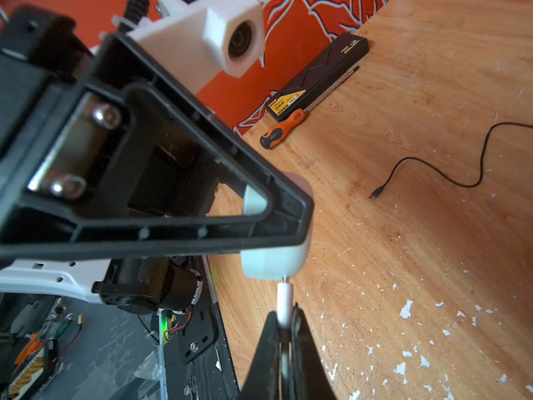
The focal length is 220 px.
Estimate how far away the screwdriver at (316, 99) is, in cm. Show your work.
Actual size ≈ 26.7 cm
Edge pixels: (262, 146), (358, 65)
Size in the image = sqrt((358 - 262)^2 + (146 - 65)^2) = 126 px
Distance from the camera = focal length * actual size / size in the image = 220 * 26.7 / 126 = 46.6 cm
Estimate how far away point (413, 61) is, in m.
0.421
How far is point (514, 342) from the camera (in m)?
0.203
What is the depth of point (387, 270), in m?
0.277
